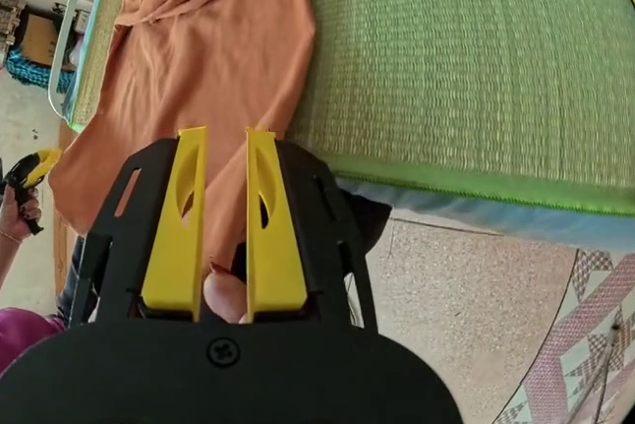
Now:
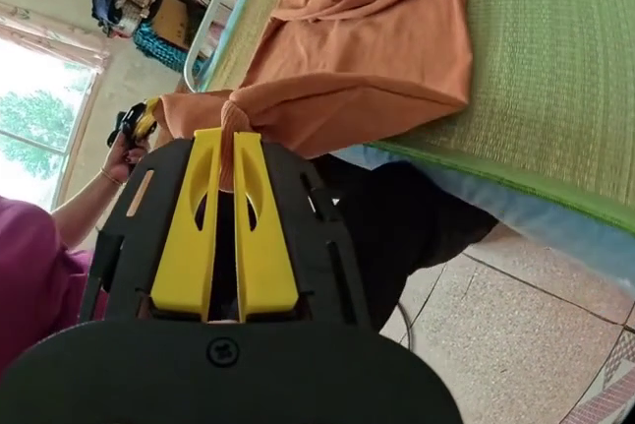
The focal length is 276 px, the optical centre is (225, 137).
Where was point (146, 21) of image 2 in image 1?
[14, 47]
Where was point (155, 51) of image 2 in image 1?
[31, 77]
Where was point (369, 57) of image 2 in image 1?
[209, 52]
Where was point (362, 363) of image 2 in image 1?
on the gripper
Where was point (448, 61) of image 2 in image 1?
[292, 40]
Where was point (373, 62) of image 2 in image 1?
[213, 57]
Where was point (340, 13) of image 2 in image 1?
[176, 7]
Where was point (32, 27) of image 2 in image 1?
out of view
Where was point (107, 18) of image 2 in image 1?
out of view
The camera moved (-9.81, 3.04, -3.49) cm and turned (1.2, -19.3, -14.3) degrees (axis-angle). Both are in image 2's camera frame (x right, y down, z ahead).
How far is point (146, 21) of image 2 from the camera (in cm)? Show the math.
Match in image 1: (14, 47)
Lens distortion: too large to triangulate
Depth ≈ 219.7 cm
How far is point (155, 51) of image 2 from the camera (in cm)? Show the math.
Match in image 1: (31, 77)
Lens distortion: too large to triangulate
Depth ≈ 262.8 cm
